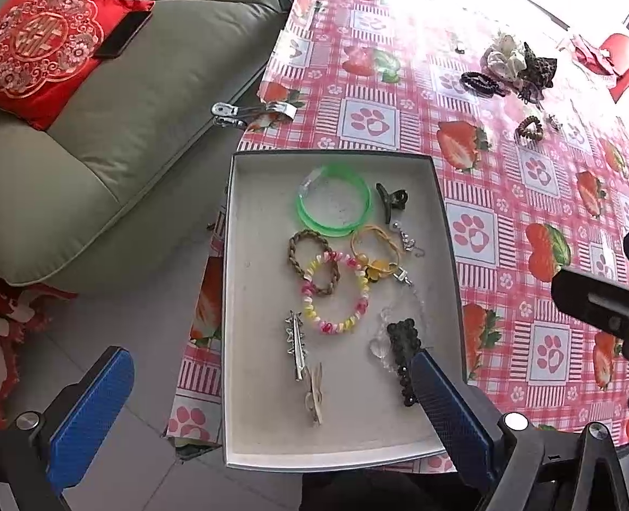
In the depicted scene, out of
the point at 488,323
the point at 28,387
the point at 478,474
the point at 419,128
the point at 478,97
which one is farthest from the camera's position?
the point at 28,387

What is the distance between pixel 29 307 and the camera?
59.3 centimetres

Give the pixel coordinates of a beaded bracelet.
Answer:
(334,292)

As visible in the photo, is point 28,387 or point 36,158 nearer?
point 36,158

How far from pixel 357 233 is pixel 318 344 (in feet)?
0.372

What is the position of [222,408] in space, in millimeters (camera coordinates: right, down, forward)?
(-71, 125, 245)

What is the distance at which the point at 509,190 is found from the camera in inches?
14.94

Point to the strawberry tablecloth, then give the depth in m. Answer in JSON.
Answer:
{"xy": [514, 186], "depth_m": 0.383}

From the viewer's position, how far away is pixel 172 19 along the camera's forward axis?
22.33 inches

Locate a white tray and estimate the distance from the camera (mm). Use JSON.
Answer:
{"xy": [258, 317], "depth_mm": 301}

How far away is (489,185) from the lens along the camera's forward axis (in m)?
0.377

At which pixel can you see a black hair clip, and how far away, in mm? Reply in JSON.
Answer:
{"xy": [405, 352], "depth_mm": 296}

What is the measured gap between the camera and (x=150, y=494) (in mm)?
669

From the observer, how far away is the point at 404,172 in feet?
1.169

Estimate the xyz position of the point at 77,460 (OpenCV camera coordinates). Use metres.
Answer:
(-0.060, 0.055, 0.059)

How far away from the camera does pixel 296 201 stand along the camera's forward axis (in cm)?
33.7

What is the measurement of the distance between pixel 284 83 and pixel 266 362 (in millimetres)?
347

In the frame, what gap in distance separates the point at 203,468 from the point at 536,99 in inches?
43.49

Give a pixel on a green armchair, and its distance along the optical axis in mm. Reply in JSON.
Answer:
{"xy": [95, 137], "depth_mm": 476}

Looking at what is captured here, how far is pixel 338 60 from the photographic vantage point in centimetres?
42.8

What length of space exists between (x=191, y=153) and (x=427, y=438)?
0.609m

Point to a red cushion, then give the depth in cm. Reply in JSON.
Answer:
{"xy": [43, 44], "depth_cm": 44.3}

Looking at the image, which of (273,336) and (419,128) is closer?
(273,336)
